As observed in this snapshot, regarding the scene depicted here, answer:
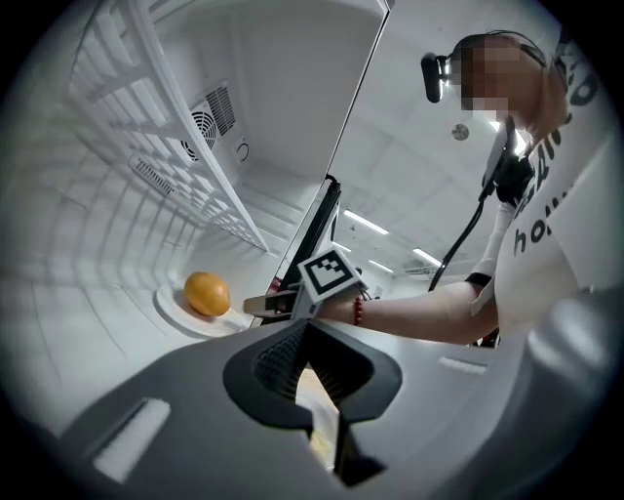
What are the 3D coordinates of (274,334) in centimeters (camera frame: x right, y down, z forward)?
(-2.2, 5.3, 8.2)

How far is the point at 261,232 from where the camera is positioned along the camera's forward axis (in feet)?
1.094

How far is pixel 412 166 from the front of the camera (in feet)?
7.584

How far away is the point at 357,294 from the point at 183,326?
0.248 meters

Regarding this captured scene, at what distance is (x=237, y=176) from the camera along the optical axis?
1.098ft

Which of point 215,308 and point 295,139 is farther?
point 295,139

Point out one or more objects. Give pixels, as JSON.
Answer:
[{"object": "white plate", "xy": [177, 312]}]

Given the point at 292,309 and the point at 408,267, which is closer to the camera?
the point at 292,309

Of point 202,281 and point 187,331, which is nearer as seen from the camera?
point 187,331

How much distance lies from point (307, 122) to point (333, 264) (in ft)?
0.865

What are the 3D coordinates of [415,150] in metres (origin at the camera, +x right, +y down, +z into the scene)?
(1.878, -1.751, 2.018)

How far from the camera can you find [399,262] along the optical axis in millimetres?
5307

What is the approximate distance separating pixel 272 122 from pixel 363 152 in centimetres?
312.8

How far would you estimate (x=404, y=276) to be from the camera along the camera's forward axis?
17.950 ft

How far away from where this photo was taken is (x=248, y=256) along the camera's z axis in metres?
0.317

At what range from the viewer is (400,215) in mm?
3610

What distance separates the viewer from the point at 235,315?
0.278 metres

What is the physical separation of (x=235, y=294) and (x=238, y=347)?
0.882 feet
